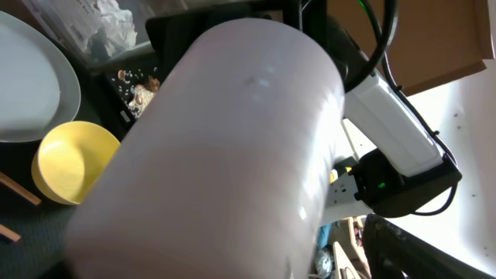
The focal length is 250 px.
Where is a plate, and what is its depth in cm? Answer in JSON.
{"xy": [40, 90], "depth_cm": 36.3}
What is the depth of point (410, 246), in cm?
6.9
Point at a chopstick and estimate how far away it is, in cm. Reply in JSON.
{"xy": [16, 185], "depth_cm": 30.1}
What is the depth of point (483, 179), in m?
1.433
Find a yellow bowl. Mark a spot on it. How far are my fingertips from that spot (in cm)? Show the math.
Where the fingertips would meet: pixel (245, 229), depth ≈ 9.5 cm
Yellow bowl: pixel (78, 146), depth ≈ 37.4 cm
Forward = object depth − fingertip depth = 37.4 − 9.5 = 27.9 cm
Right of the fingertips ≈ -25.4 cm
Down from the fingertips ≈ -2.3 cm
Straight-line distance = √(forward² + right² + down²) = √(27.9² + (-25.4)² + (-2.3)²) = 37.8 cm
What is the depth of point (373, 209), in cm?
37.3
